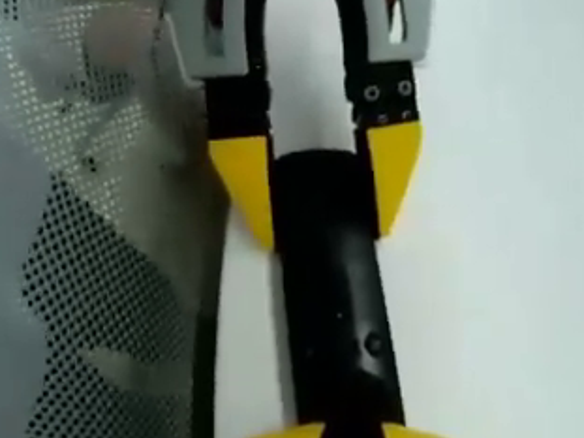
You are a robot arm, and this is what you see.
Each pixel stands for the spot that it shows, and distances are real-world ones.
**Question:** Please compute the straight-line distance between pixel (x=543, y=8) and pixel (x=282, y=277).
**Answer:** 298 mm

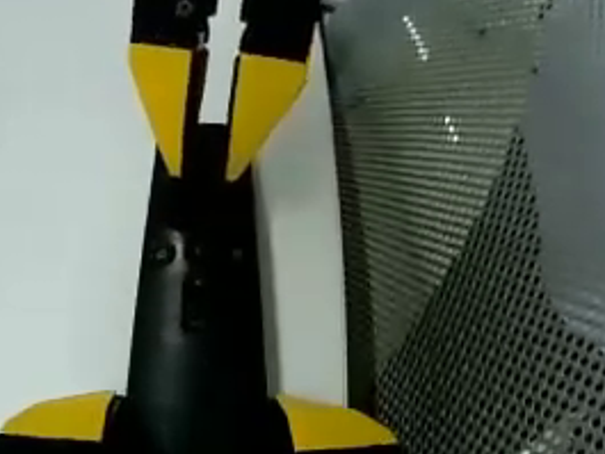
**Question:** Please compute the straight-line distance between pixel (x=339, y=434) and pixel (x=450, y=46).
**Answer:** 188 mm

